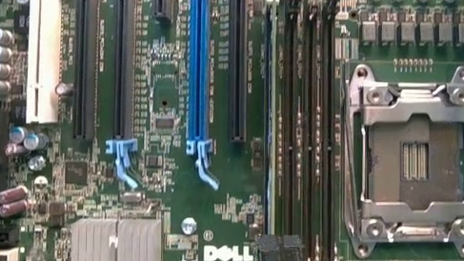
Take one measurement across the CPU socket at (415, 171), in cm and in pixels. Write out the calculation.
Real size ≈ 8.4 cm
Edge pixels: (415, 83), (415, 242)
Size in the image = 242 − 83 = 159 px
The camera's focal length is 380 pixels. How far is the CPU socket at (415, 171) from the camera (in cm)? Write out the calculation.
Distance from the camera = focal length × real size / size in the image = 380 × 8.4 / 159 = 20.1 cm
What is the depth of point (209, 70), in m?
0.204
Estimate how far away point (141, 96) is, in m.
0.204
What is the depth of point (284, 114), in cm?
20.3
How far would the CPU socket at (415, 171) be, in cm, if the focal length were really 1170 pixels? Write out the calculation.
Distance from the camera = focal length × real size / size in the image = 1170 × 8.4 / 159 = 61.8 cm
